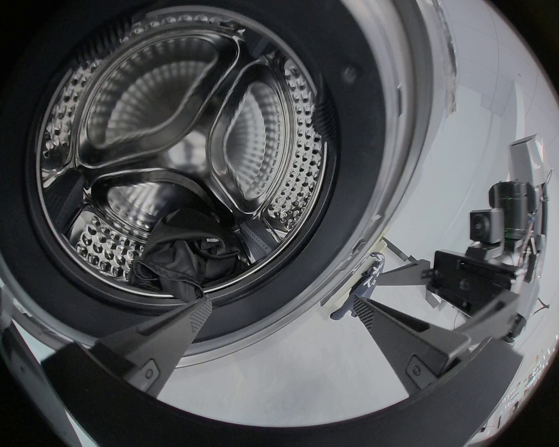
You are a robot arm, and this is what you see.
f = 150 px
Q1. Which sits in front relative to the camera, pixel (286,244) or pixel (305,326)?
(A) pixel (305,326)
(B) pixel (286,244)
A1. B

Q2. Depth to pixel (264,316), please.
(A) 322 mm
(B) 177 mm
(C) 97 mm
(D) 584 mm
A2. B

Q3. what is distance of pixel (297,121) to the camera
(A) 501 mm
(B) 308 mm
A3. B

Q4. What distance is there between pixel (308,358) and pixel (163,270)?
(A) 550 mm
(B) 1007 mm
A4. A

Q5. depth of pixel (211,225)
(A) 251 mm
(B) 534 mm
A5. A

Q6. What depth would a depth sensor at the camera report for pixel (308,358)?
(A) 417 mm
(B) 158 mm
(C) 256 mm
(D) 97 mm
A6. A

